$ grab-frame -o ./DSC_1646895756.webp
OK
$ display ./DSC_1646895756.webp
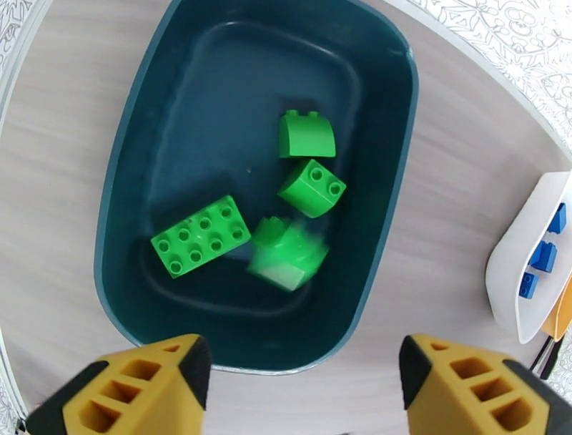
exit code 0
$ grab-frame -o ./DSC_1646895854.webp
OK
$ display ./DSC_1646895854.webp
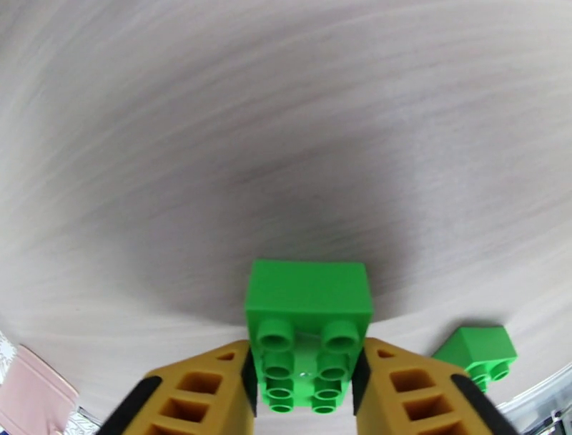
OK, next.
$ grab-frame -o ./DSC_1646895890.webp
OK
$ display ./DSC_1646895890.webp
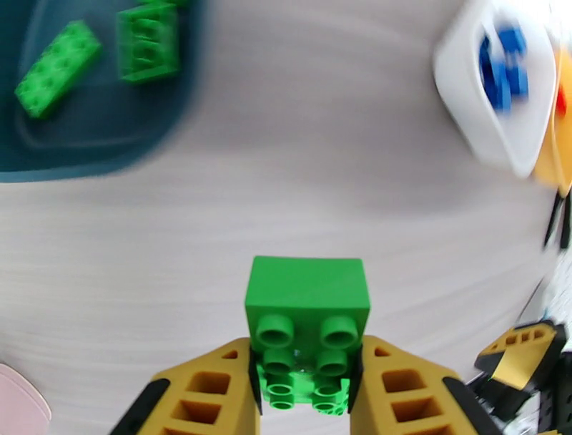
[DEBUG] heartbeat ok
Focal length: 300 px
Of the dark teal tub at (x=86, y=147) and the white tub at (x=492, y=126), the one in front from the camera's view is the dark teal tub.
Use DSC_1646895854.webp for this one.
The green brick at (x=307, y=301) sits 70 mm from the camera.
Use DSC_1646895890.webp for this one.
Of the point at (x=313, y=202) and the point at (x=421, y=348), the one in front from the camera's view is the point at (x=313, y=202).
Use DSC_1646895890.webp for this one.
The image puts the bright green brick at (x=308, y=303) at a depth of 69 mm.
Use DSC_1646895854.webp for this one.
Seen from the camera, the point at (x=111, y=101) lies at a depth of 60 mm.
